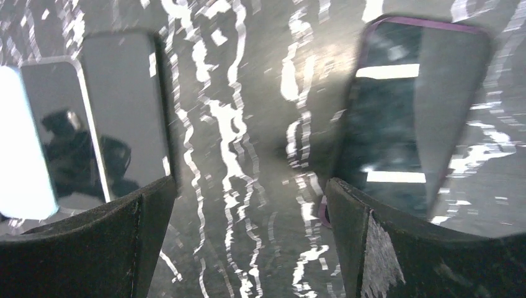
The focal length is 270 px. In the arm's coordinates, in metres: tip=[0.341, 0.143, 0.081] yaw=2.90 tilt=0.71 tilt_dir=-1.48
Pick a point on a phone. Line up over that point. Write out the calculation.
Phone: pixel (424, 58)
Going straight down, the gripper lands at: (274, 157)
Error right in the image ≈ 0.096 m
Error up in the image ≈ 0.071 m
Image right, in the arm's axes = (cos(yaw), sin(yaw)) = (cos(2.90), sin(2.90)) = (-0.971, 0.239)
Image up, in the arm's axes = (-sin(yaw), cos(yaw)) = (-0.239, -0.971)
Move = error right × image right + error up × image up = 0.096 × (-0.971, 0.239) + 0.071 × (-0.239, -0.971) = (-0.110, -0.046) m
New position = tip + move = (0.341, 0.143) + (-0.110, -0.046) = (0.231, 0.097) m
Distance to move = √((-0.110)² + (-0.046)²) = 0.119 m
Lined up already (within 0.02 m)? 0.119 ≥ 0.02, so no
